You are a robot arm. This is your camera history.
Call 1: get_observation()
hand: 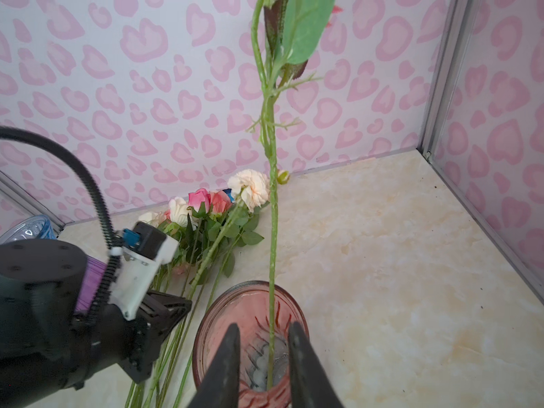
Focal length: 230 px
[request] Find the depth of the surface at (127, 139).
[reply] Roughly 59.5 centimetres
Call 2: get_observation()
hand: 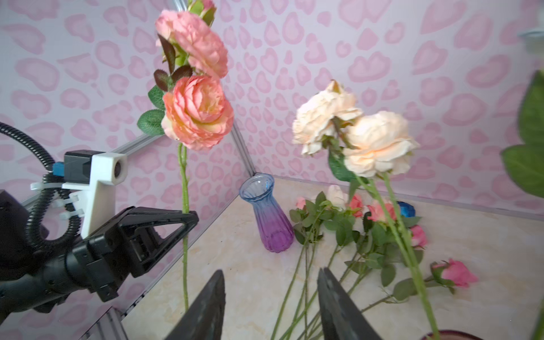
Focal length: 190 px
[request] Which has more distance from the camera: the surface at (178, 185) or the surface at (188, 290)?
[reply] The surface at (178, 185)
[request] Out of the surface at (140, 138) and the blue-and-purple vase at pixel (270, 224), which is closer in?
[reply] The blue-and-purple vase at pixel (270, 224)
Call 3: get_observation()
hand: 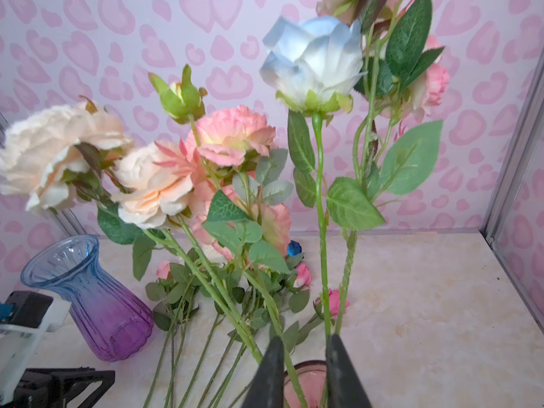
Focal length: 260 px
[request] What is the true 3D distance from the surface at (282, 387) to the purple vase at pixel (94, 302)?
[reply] Roughly 50.0 centimetres
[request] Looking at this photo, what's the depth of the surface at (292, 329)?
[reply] Roughly 47.0 centimetres
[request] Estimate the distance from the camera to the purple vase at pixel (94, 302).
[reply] Roughly 47.0 centimetres
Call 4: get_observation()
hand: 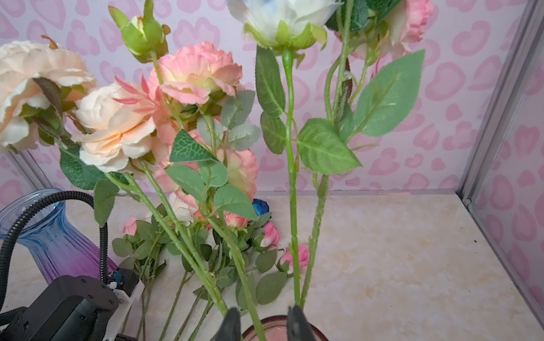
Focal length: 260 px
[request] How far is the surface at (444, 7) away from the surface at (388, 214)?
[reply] Roughly 38.8 centimetres
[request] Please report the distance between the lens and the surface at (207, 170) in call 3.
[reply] Roughly 19.6 centimetres
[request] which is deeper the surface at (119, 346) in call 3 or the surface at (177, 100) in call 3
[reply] The surface at (119, 346) in call 3
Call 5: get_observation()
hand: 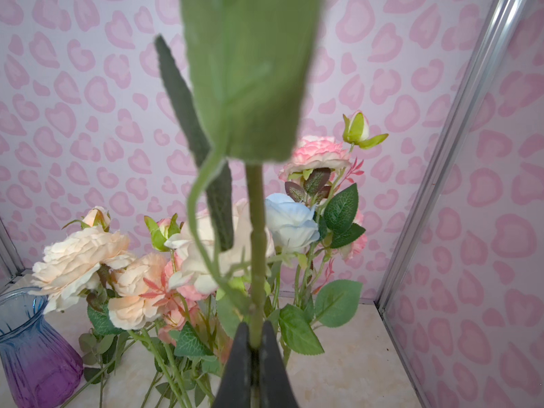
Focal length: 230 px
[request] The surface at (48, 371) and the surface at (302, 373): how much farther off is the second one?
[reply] Roughly 15.3 centimetres
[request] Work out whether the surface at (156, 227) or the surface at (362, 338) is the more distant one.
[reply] The surface at (362, 338)
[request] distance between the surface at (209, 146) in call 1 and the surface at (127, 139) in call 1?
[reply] Roughly 22.0 centimetres
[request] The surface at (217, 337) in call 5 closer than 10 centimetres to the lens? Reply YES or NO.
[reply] NO
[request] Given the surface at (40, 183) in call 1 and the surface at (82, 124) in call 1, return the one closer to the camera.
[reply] The surface at (82, 124) in call 1
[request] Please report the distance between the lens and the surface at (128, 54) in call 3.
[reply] Roughly 57.8 centimetres
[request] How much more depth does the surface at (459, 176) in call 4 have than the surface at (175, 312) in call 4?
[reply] Roughly 17.7 centimetres
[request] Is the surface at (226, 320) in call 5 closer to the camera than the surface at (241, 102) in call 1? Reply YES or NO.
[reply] YES
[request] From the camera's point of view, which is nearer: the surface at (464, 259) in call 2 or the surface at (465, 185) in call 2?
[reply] The surface at (464, 259) in call 2
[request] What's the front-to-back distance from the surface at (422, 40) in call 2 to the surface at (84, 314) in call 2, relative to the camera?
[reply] Roughly 17.5 centimetres
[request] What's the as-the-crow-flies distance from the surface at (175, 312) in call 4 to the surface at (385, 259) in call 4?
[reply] Roughly 41.2 centimetres
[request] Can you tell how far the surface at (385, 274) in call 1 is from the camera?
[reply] Roughly 41.1 centimetres
